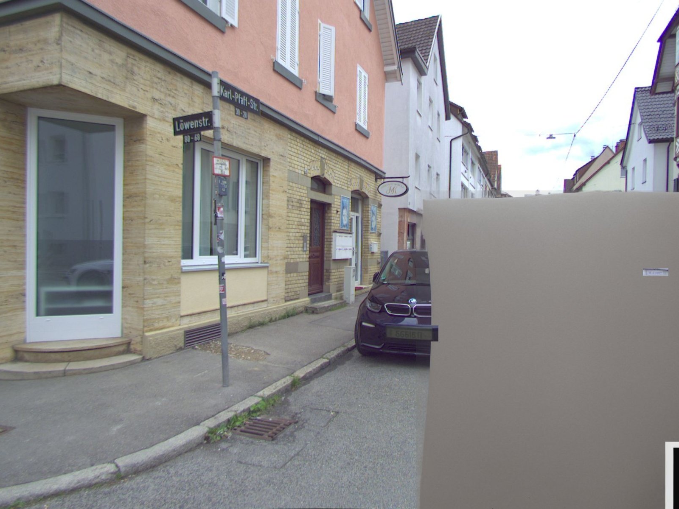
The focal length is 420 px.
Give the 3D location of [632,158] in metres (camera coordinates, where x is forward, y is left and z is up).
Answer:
(31.54, -21.19, 6.74)

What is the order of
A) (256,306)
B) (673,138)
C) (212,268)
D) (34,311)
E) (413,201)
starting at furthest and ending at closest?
(673,138) > (413,201) > (256,306) > (212,268) > (34,311)

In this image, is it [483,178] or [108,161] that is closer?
[108,161]

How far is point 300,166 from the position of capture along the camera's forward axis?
913cm

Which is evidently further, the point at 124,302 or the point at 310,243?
the point at 310,243

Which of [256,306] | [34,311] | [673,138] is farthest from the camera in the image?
[673,138]

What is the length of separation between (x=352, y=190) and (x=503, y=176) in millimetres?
76124

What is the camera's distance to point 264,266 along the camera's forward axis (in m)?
7.98

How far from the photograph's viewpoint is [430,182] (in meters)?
21.8

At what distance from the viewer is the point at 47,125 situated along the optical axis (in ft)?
17.2

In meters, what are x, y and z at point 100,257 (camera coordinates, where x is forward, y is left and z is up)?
(5.52, 3.21, -0.04)

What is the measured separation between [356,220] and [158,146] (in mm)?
8116

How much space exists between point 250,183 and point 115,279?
340cm

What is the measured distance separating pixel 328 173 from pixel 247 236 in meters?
3.19

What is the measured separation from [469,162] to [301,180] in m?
27.8

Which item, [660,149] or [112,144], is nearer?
[112,144]

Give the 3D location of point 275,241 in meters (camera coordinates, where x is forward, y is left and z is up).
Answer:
(8.27, 1.27, 0.25)

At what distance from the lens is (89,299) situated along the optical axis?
18.0 ft

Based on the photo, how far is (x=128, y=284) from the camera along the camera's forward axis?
5.55 m

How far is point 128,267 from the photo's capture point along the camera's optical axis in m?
5.55

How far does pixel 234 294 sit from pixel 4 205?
135 inches

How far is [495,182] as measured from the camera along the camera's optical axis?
2516 inches

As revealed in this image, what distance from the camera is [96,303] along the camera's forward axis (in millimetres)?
5561
